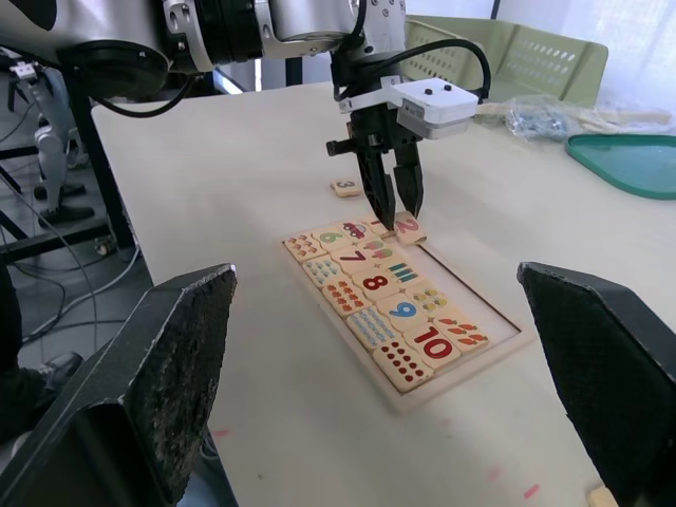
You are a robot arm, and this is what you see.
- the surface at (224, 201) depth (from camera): 444 millimetres
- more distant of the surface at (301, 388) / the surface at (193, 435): the surface at (301, 388)
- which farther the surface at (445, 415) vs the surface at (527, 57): the surface at (527, 57)
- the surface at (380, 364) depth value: 278 millimetres
